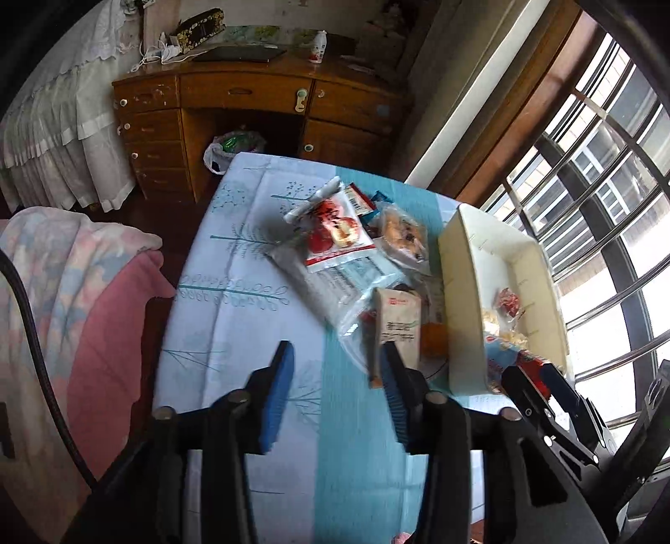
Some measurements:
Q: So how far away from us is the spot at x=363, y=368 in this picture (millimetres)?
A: 318
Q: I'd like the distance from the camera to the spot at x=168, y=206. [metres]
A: 1.101
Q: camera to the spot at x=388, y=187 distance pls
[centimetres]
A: 49.6
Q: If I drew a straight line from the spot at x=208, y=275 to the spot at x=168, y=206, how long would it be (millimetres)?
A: 1112
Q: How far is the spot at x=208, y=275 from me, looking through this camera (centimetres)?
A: 32.3
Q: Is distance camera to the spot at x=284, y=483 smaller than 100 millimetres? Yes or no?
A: No.
